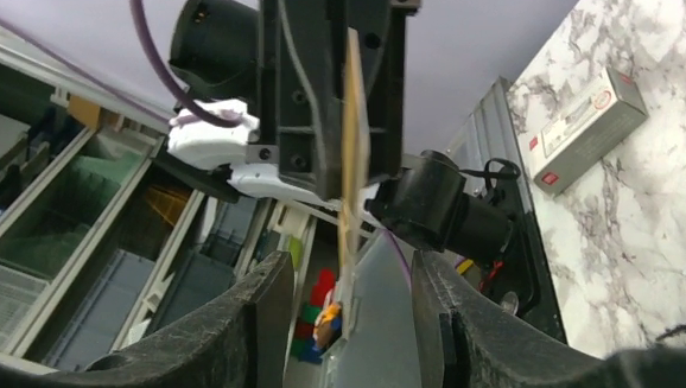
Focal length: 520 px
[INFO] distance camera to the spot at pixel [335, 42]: 8.7 inches
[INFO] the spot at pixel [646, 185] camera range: 14.9 inches
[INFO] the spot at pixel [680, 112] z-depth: 14.7 inches
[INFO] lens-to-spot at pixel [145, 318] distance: 83.1 inches
